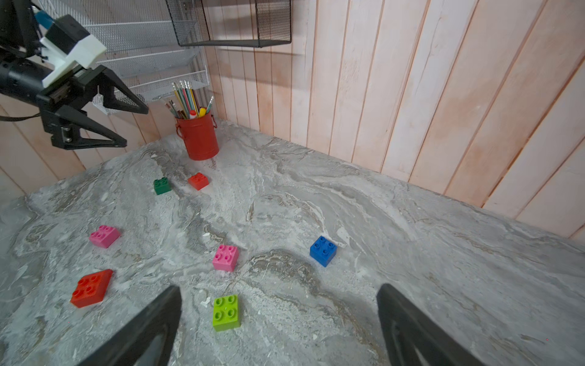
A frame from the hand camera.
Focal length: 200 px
**Question:** If the wrist camera rolled 180 degrees about its lens axis, on which side of the pink brick at column 226, row 254 would the red lego brick at column 92, row 285 appear, right or left?
**Answer:** right

**Question:** Knock the red lego brick at column 92, row 285 into the blue brick at column 324, row 249: which way does the blue brick at column 324, row 249 go on camera, right or left?
**Answer:** right

**Question:** If this photo were mirrored left-to-right, would the pink brick at column 226, row 254 appear on the right or left of the blue brick at column 324, row 249?
**Answer:** right

